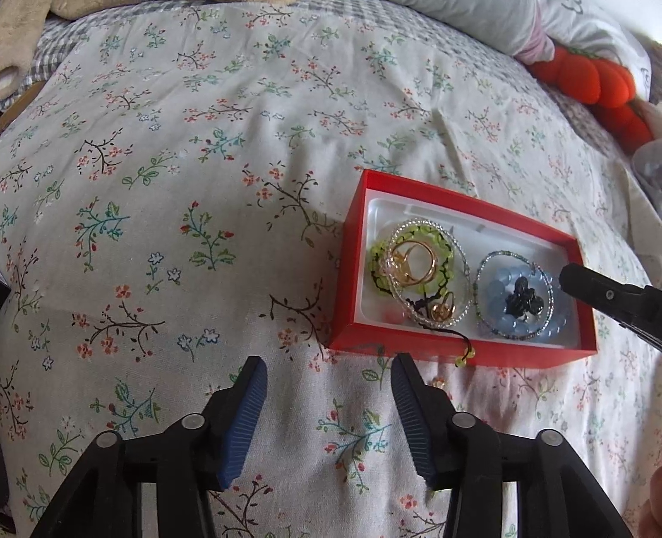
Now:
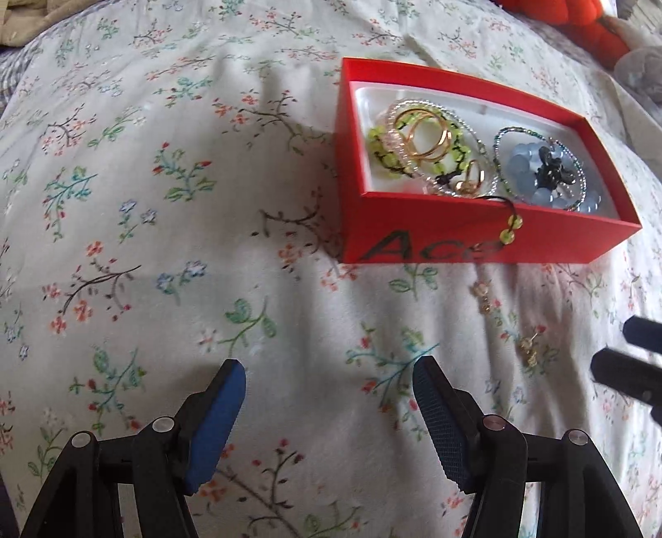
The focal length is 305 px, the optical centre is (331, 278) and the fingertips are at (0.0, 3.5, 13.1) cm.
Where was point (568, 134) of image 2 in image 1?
[556, 252]
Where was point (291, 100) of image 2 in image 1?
[312, 183]
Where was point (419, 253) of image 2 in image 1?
[390, 353]
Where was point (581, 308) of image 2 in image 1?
[524, 410]
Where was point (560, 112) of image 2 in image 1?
[552, 233]
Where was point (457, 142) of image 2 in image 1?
[446, 263]
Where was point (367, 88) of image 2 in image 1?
[379, 199]
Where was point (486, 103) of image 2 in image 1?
[484, 222]
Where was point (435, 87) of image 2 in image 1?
[441, 205]
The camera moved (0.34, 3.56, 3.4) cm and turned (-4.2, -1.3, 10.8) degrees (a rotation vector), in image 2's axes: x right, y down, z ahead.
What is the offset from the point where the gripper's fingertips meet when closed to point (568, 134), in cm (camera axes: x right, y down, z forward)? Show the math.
Match in image 1: (556, 252)
Lens distortion: too large to triangulate
Estimated depth ~ 14.6 cm
Right of the camera ~ 16.6 cm
Down from the camera ~ -10.1 cm
From the fingertips = (right, down, depth) - fingertips = (16.6, -10.1, 14.6) - (0.0, 3.5, 13.1) = (16.6, -13.6, 1.5) cm
If I closed now, would that point be between the fingertips? no
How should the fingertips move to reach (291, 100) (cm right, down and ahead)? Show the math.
Match in image 1: (312, 183)
Lens distortion: too large to triangulate
Estimated depth ~ 17.6 cm
Right of the camera ~ -2.7 cm
Down from the camera ~ -11.8 cm
From the fingertips = (right, down, depth) - fingertips = (-2.7, -11.8, 17.6) - (0.0, 3.5, 13.1) = (-2.7, -15.3, 4.5) cm
If I closed now, would that point be between the fingertips? no
